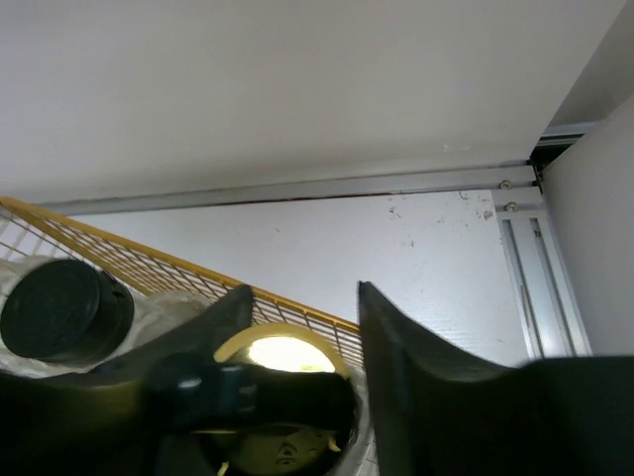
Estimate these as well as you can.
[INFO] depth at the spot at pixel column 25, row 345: 10.9 centimetres
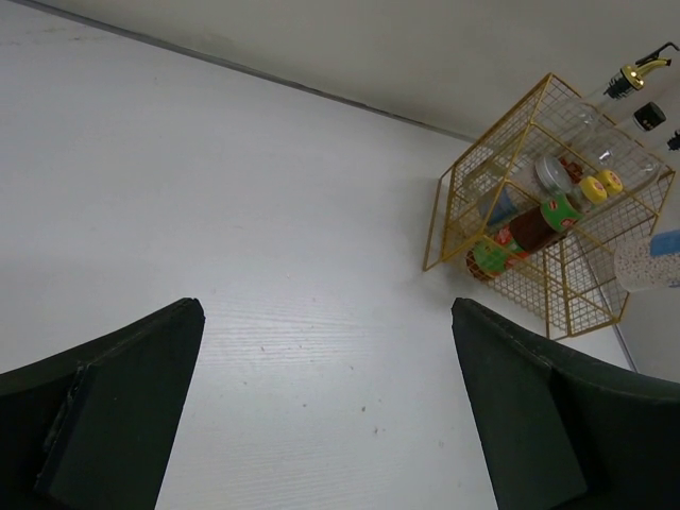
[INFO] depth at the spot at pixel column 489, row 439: 11.4 centimetres
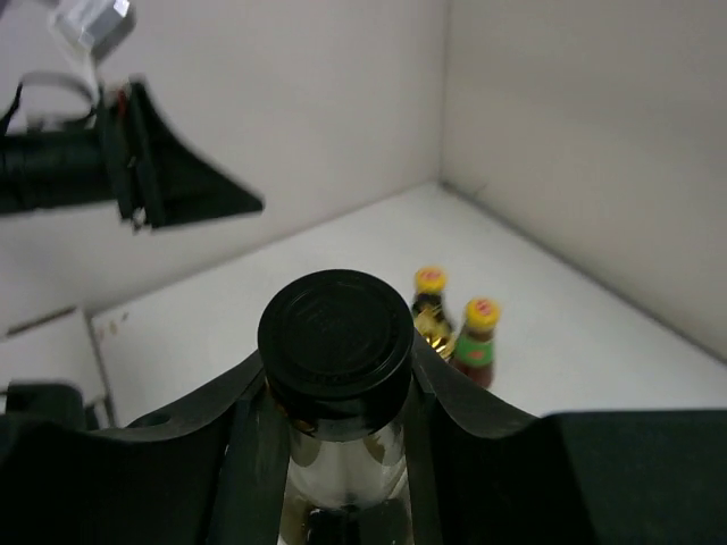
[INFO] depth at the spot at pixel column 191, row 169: 31.2 centimetres
